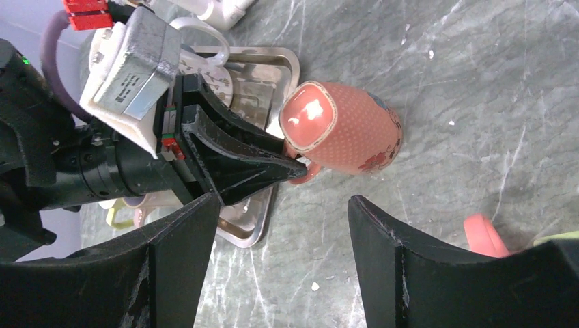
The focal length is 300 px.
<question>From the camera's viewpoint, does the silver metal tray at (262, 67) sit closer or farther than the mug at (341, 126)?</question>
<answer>farther</answer>
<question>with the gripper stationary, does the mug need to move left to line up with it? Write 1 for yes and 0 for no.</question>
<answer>1</answer>
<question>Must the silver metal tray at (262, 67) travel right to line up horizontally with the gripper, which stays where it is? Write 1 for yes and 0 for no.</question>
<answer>1</answer>
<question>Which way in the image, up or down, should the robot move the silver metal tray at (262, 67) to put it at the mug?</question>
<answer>down</answer>
